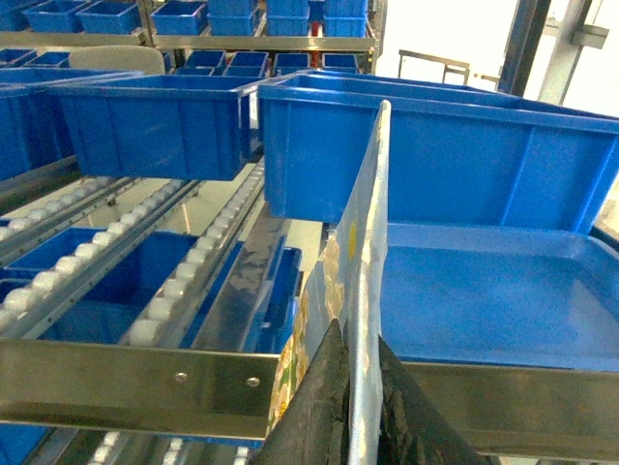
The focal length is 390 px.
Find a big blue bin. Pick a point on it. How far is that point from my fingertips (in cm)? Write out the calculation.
Where the fingertips would meet: at (354, 331), depth ≈ 10.1 cm
Big blue bin: at (177, 126), depth ≈ 69.7 cm
Forward = object depth - fingertip depth = 69.7 - 10.1 = 59.6 cm
Right of the fingertips ≈ -26.5 cm
Down from the fingertips ≈ -23.2 cm
Distance = sqrt(forward^2 + right^2 + down^2) = sqrt(59.6^2 + (-26.5)^2 + (-23.2)^2) = 69.2 cm
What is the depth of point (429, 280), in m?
0.43
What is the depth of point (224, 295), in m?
0.36
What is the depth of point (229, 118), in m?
0.70
